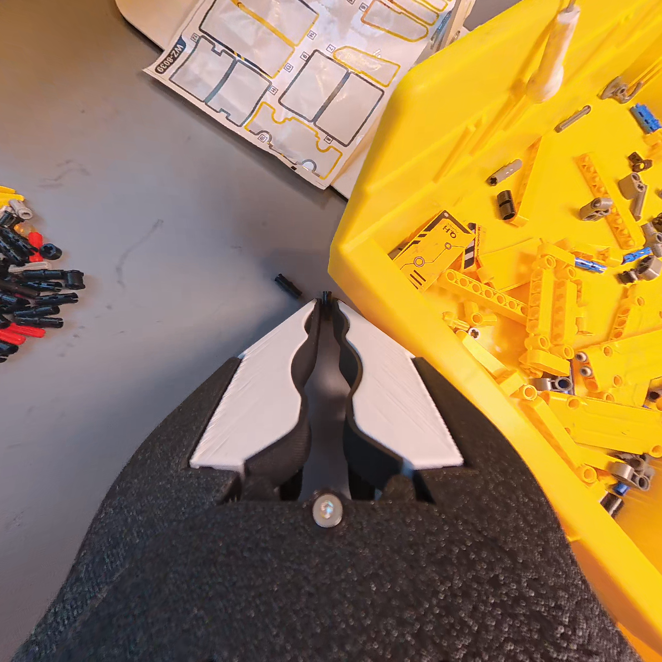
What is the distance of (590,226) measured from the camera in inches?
7.09

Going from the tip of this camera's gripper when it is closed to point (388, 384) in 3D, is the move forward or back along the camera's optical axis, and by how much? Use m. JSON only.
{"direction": "back", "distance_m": 0.068}

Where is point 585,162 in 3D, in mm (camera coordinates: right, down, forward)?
(170, -112, 185)

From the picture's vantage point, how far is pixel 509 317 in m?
0.158

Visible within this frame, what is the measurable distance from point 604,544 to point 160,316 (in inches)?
8.16

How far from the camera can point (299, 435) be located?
0.232ft

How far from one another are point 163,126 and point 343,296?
14.6 centimetres

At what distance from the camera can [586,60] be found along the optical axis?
12.4 centimetres

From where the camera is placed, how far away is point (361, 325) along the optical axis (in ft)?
0.369

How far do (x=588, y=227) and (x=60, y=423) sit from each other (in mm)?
317

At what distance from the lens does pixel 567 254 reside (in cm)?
16.0

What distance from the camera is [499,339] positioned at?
160 mm

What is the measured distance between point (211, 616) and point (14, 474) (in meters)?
0.153

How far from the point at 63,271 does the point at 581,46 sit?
0.245 metres

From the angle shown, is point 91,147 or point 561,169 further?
point 561,169

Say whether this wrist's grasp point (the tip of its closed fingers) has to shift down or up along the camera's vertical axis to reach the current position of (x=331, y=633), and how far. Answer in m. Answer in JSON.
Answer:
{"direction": "down", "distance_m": 0.056}

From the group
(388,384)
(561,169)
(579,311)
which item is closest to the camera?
(388,384)

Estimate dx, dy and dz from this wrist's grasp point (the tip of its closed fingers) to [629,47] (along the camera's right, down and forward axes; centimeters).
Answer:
(16.7, -14.4, 0.3)

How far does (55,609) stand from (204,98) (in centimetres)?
22.1

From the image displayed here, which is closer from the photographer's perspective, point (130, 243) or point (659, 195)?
point (130, 243)

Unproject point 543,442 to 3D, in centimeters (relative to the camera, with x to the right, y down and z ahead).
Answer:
(8.0, 4.2, 10.5)

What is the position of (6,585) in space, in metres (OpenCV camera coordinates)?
(-0.137, 0.108, 0.117)

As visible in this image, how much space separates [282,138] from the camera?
166mm

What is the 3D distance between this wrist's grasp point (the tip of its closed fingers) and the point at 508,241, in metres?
0.117

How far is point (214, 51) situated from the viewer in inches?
6.57

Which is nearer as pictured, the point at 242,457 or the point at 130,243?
the point at 242,457

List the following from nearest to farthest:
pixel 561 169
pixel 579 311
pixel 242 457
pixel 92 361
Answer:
1. pixel 242 457
2. pixel 92 361
3. pixel 579 311
4. pixel 561 169
